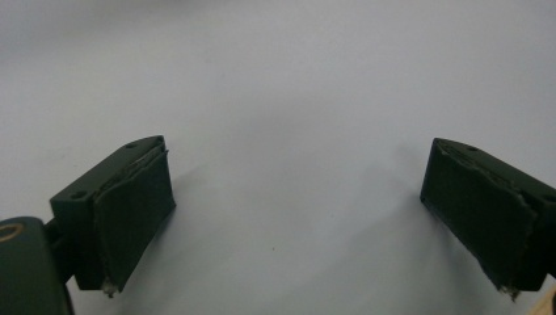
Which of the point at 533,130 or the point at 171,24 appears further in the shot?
the point at 171,24

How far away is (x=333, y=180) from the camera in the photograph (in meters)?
0.105

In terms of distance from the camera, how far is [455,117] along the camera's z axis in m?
0.125

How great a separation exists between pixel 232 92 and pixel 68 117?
69 millimetres

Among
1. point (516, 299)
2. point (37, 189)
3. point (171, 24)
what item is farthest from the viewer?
point (171, 24)

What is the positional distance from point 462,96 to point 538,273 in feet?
0.307

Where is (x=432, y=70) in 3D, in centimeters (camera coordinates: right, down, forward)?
(7.7, -4.4, 14.2)

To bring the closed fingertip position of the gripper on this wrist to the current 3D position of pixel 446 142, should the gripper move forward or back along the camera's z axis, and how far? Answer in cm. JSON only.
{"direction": "back", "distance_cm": 2.7}

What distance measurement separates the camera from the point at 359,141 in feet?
0.379

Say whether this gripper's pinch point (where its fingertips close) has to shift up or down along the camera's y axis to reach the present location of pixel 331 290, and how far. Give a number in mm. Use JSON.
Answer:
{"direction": "down", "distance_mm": 38}

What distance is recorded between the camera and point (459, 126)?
0.400 ft

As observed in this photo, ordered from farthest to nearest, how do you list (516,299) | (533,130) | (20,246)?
(533,130) → (516,299) → (20,246)

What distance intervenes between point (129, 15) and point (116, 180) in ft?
0.448

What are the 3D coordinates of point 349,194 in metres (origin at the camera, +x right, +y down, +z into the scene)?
(0.026, 0.013, 0.102)

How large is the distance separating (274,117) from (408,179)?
58 millimetres

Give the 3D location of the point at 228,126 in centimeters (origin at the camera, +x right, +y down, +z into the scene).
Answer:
(-2.0, -1.3, 11.8)

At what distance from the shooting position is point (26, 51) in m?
0.141

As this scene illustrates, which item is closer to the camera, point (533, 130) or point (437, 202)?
point (437, 202)

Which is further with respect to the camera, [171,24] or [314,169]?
[171,24]

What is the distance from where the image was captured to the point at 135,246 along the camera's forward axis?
0.071 metres

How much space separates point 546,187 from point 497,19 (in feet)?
0.514

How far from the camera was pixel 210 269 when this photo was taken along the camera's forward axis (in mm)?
87

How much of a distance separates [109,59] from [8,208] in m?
0.078

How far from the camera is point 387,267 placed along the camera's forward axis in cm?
8.8

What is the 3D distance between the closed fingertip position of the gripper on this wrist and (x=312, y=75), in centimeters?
4.9

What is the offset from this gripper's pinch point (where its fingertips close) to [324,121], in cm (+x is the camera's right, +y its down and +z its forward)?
(1.0, -1.7, 0.9)

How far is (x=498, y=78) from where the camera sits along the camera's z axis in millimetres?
140
